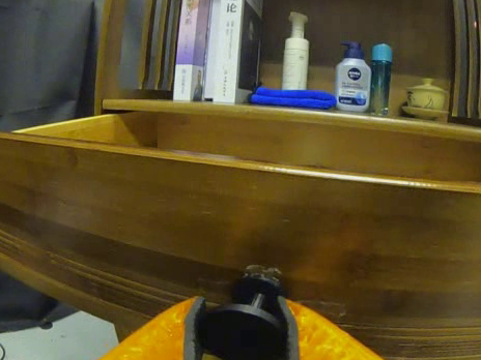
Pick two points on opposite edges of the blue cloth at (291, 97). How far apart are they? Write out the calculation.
Physical size ≈ 13.3 cm
Edges: (252, 95), (335, 100)
Apparent size = √((335 − 252)² + (100 − 95)²) = 83 px
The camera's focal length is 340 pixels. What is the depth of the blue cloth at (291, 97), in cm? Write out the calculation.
Depth = focal length × physical size / apparent size = 340 × 13.3 / 83 = 54.5 cm
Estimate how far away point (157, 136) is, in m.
0.496
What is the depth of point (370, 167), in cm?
42.8
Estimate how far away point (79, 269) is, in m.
0.196
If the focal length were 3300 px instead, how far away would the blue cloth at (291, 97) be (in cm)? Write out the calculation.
Depth = focal length × physical size / apparent size = 3300 × 13.3 / 83 = 528.8 cm
